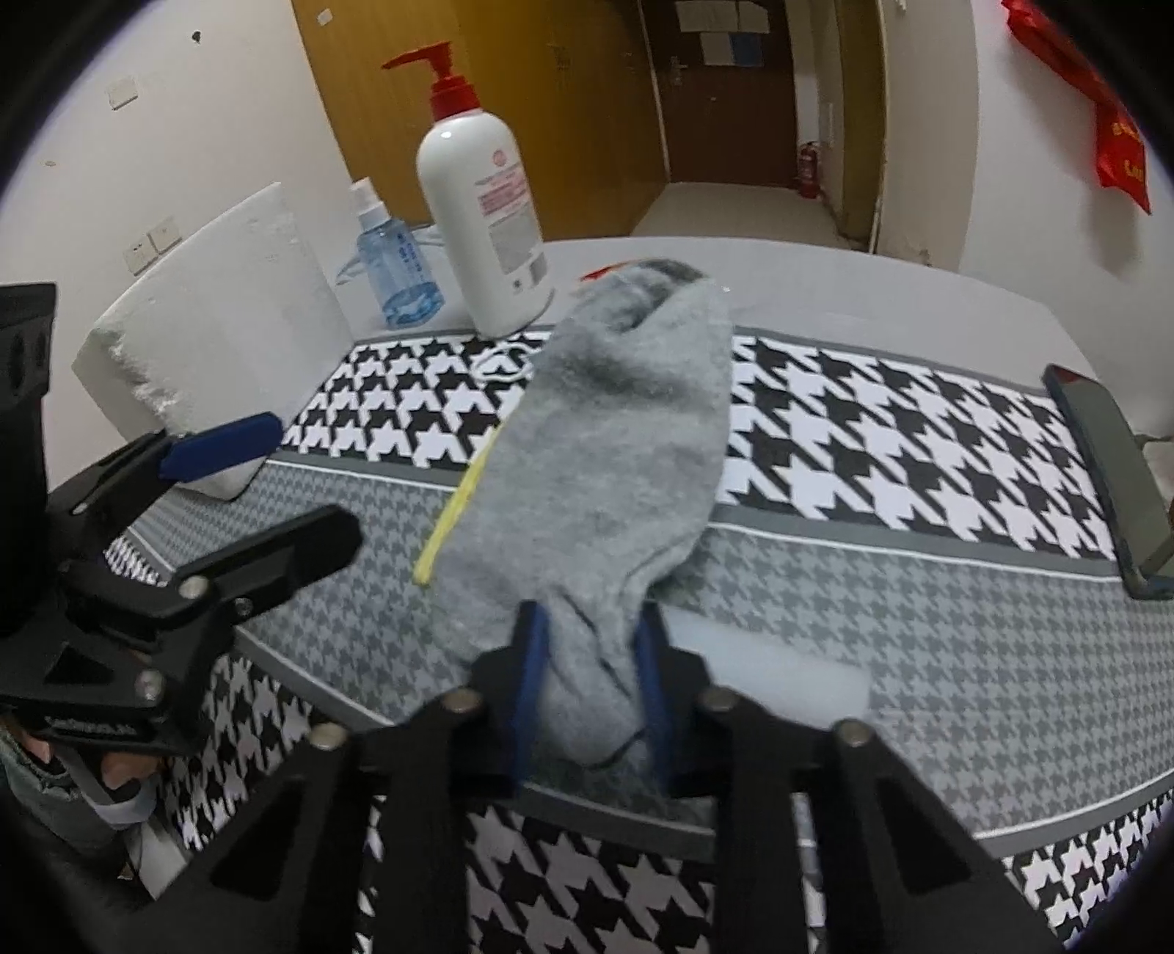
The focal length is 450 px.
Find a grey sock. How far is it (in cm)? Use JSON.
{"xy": [593, 498], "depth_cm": 13.5}
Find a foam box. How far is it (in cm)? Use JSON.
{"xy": [234, 326], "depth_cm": 20.7}
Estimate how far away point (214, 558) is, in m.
0.079
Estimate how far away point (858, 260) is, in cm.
27.9
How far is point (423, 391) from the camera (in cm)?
25.5
